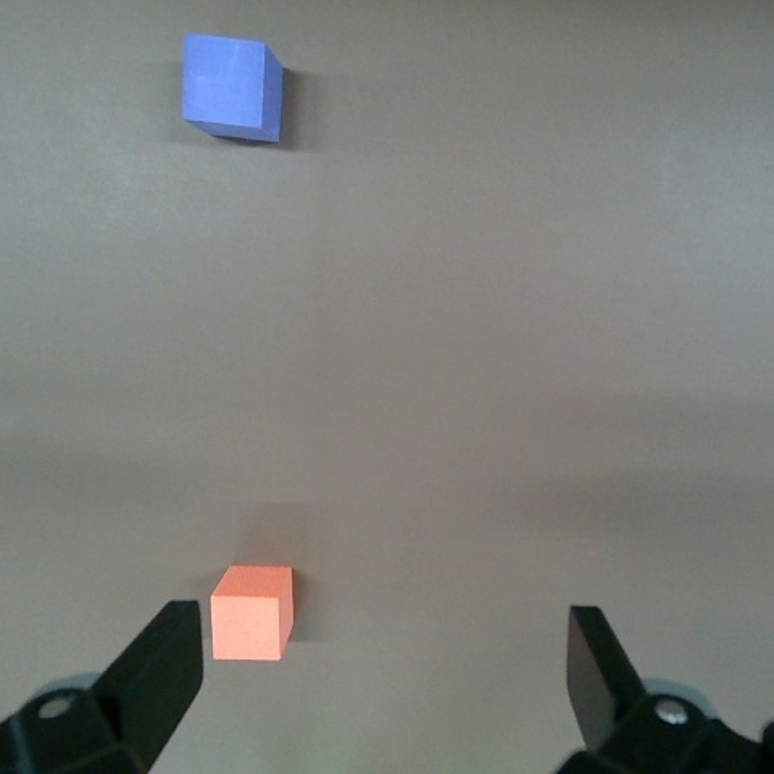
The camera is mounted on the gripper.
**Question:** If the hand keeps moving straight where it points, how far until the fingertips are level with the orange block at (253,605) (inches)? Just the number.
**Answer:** 14.6

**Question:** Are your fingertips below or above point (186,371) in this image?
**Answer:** below

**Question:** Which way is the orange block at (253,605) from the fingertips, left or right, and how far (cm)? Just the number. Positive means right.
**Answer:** -14.3

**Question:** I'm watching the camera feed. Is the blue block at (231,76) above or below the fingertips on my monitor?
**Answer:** above

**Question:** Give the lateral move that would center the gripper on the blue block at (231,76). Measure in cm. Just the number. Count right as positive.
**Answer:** -13.5

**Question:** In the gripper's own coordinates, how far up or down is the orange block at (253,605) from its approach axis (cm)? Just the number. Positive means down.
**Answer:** 17.5

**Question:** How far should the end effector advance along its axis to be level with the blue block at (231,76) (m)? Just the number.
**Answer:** 0.329

